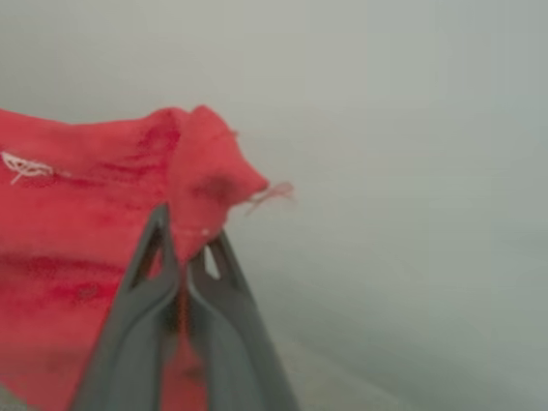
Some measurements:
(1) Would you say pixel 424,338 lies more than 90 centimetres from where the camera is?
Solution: Nope
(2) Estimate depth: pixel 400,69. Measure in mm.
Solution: ~312 millimetres
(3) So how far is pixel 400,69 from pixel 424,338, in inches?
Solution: ~9.4 inches
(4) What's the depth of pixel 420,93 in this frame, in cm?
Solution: ~31.8 centimetres
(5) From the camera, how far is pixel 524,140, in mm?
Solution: ~320 millimetres
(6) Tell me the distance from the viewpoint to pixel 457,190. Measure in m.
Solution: ~0.350 metres
